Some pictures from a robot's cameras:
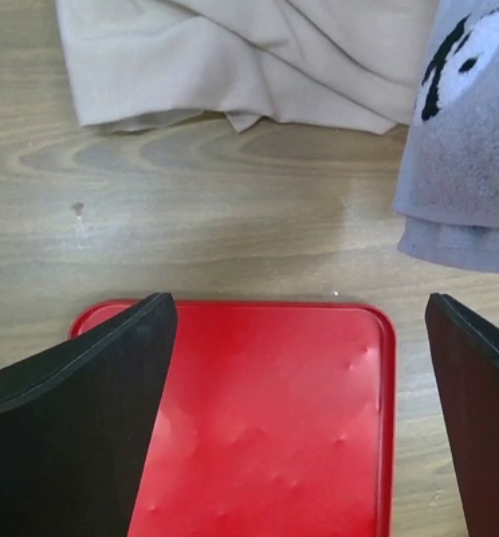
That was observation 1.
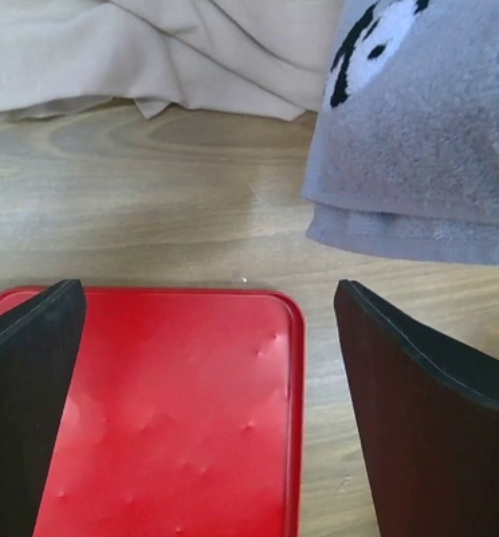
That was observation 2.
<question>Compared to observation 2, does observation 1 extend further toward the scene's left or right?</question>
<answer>left</answer>
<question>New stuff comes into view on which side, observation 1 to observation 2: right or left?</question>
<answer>right</answer>
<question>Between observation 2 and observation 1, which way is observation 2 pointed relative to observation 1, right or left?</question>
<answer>right</answer>
